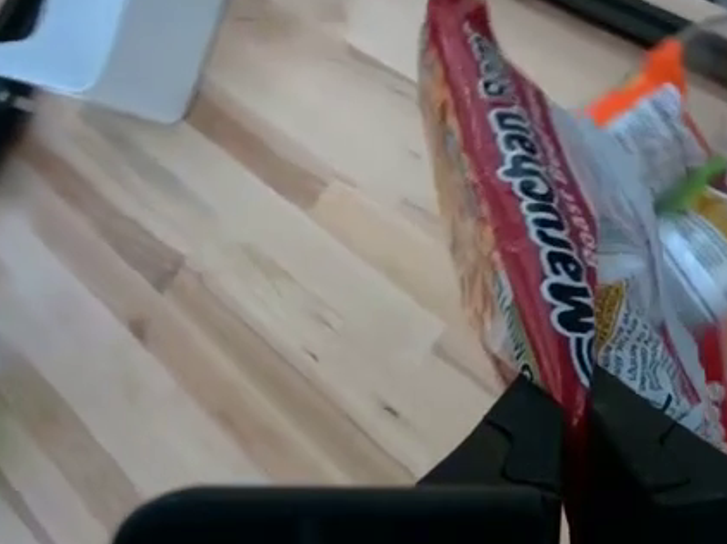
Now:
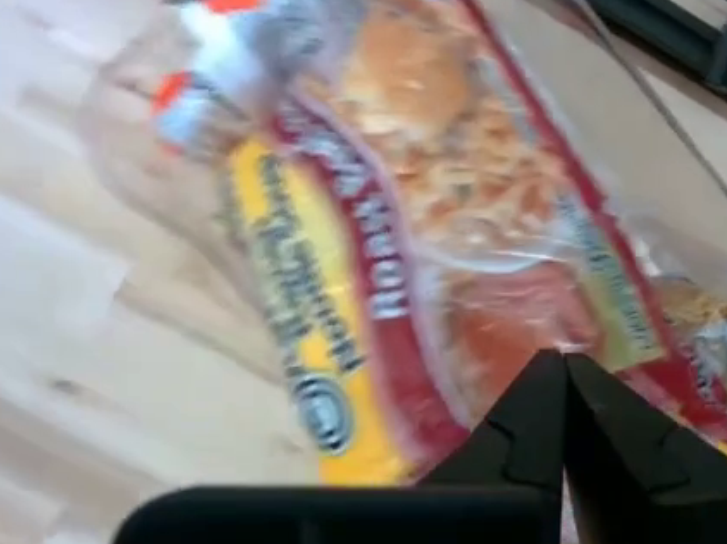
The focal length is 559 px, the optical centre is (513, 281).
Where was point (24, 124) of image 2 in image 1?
[397, 221]
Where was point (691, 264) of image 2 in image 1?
out of view
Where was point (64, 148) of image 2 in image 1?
[418, 238]
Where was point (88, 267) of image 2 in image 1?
[419, 322]
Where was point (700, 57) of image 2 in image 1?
out of view
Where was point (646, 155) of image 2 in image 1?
out of view
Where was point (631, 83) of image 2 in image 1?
out of view
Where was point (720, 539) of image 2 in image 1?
on the gripper
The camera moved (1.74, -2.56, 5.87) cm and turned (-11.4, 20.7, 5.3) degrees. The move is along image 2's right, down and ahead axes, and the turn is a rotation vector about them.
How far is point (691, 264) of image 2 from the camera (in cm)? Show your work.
In image 1: out of view, so can't triangulate
Depth ≈ 30.3 cm
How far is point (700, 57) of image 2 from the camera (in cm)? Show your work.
In image 1: out of view, so can't triangulate
Depth ≈ 27.9 cm
